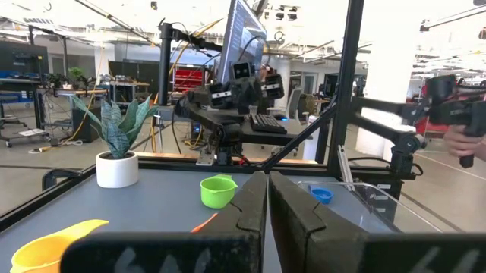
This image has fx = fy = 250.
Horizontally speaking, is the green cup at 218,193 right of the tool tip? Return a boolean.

False

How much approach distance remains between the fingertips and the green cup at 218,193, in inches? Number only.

13.9

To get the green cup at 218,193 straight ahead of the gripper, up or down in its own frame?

down

